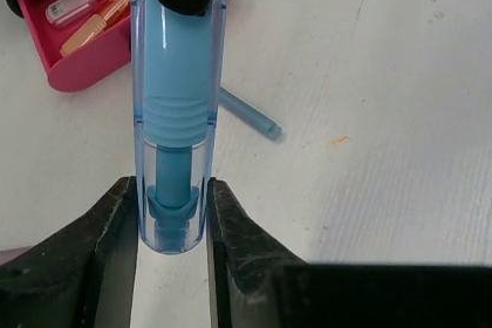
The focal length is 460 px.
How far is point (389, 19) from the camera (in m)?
0.346
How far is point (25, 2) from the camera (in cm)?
42.4
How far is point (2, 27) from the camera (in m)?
0.487
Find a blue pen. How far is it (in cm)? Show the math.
Position in the image: (177, 47)
Endpoints: (134, 118), (216, 121)
Size in pixels = √((216 - 134)² + (121 - 118)²) = 82 px
Physical size ≈ 2.5 cm
Depth = focal length · physical size / size in pixels = 460 · 2.5 / 82 = 14.0 cm
